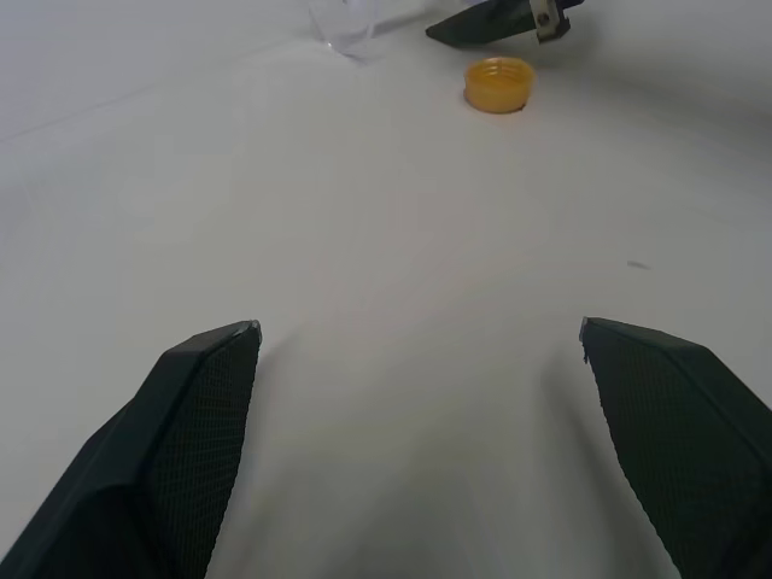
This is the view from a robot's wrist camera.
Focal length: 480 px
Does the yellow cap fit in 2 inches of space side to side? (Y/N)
Y

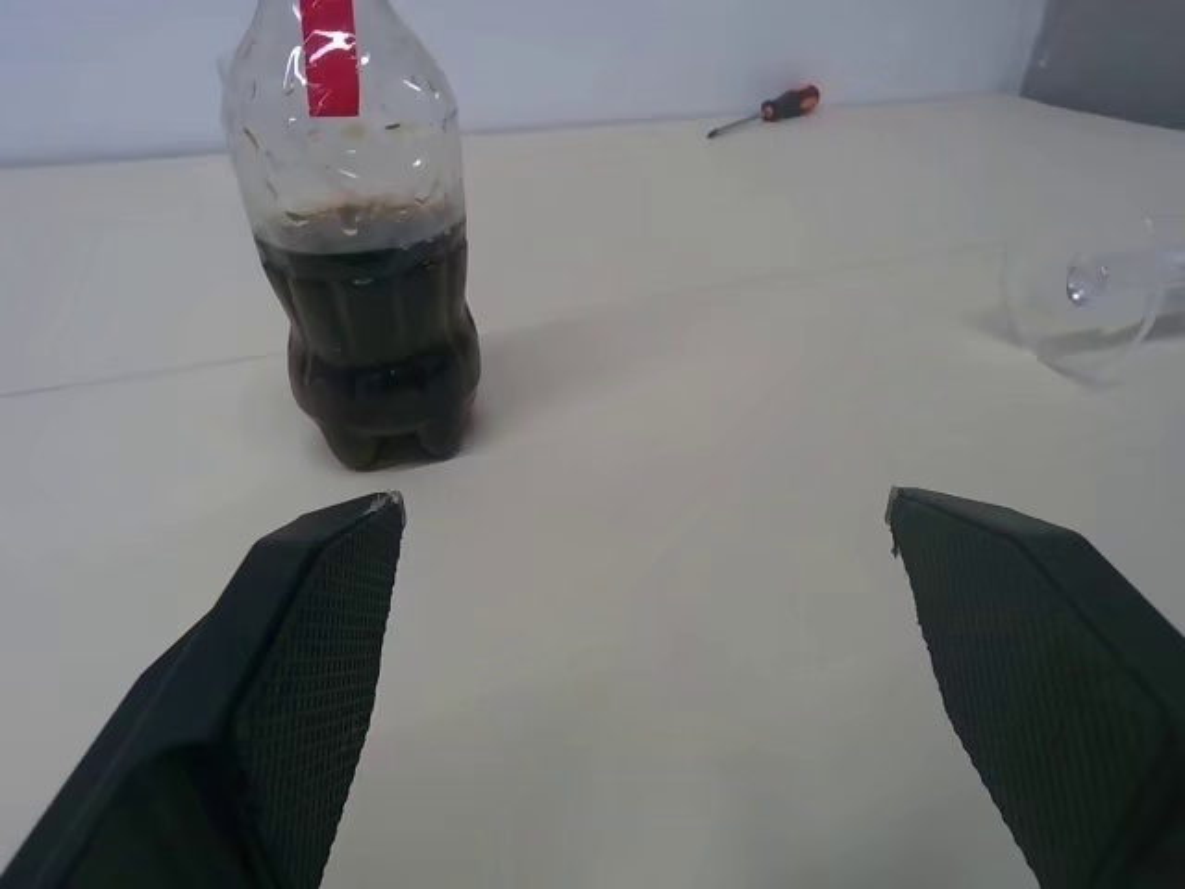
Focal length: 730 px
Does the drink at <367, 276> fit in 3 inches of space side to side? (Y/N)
Y

